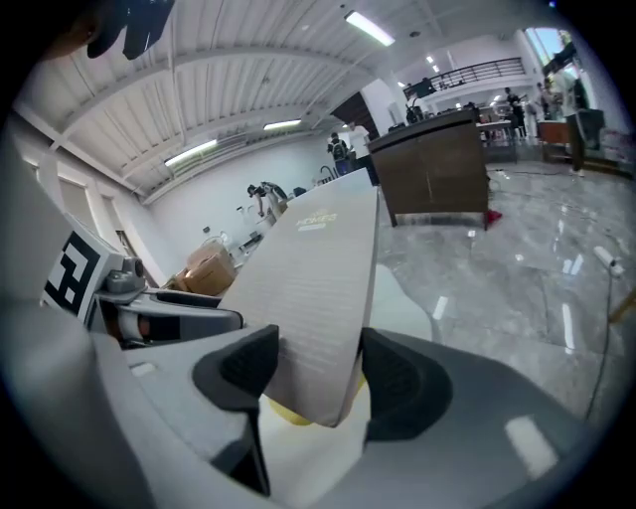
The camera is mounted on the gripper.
line length pixel column 184, row 256 to the book at pixel column 309, row 299:
14.6 ft.
